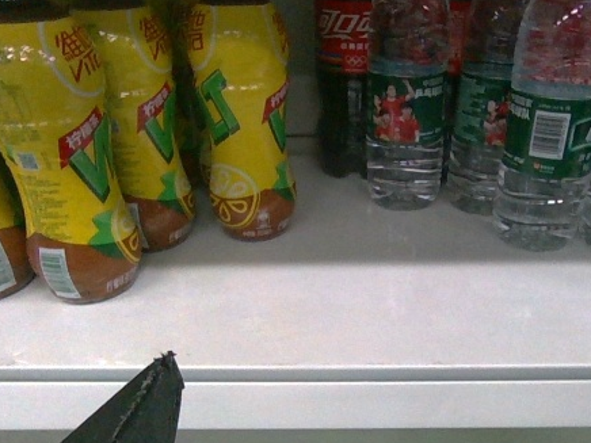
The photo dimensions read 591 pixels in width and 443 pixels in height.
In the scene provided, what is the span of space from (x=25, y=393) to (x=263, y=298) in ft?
0.471

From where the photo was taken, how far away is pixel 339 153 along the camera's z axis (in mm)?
513

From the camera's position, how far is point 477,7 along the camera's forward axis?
0.390 metres

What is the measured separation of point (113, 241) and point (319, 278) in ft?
0.439

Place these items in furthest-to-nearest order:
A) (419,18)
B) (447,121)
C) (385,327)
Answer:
(447,121), (419,18), (385,327)

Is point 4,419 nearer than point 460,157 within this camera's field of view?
Yes

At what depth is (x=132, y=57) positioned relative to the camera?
352mm

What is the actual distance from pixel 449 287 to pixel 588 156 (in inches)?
5.14

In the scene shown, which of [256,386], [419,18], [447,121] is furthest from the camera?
[447,121]

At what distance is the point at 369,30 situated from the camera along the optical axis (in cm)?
41.8

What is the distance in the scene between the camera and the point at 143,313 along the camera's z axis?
35.0cm

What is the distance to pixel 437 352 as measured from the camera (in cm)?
30.0

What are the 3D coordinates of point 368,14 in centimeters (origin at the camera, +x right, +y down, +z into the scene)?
(5.8, -16.5, 44.0)

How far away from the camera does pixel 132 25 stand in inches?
13.75

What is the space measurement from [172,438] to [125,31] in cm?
30.3

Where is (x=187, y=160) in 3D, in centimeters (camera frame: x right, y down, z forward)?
(-8.4, -4.7, 44.5)

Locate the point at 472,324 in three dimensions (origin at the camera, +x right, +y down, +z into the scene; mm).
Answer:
(108, 63, 321)

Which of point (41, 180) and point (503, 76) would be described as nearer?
point (41, 180)

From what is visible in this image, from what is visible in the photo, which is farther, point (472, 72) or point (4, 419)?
point (472, 72)

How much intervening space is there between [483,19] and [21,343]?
14.59 inches

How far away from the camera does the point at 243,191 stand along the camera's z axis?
39.9cm

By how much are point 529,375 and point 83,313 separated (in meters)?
0.272

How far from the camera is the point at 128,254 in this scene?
1.193ft
